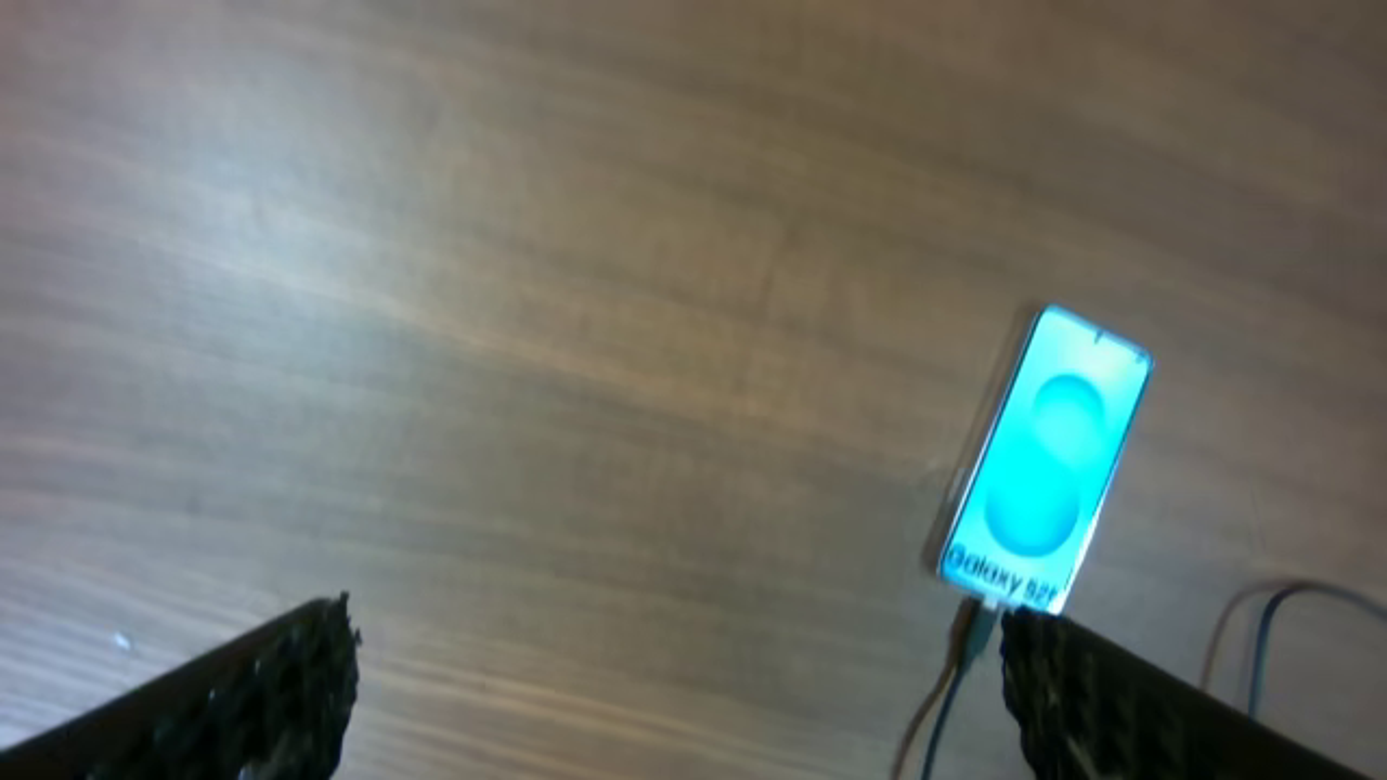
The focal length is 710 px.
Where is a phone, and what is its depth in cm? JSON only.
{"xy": [1043, 469], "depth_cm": 34.7}
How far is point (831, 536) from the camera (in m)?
0.337
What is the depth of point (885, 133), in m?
0.342
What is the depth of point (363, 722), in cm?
30.1
